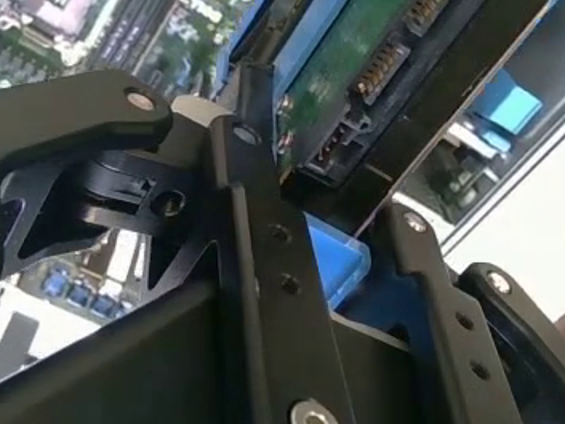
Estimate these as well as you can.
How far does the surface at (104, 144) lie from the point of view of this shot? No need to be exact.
It's roughly 9 cm from the lens.
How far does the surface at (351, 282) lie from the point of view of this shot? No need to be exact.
It's roughly 12 cm from the lens.
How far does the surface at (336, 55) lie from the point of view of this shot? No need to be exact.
It's roughly 12 cm from the lens.
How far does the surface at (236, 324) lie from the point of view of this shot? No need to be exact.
It's roughly 8 cm from the lens.
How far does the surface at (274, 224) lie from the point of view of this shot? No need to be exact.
It's roughly 9 cm from the lens.
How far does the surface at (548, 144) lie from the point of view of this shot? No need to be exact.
It's roughly 39 cm from the lens.
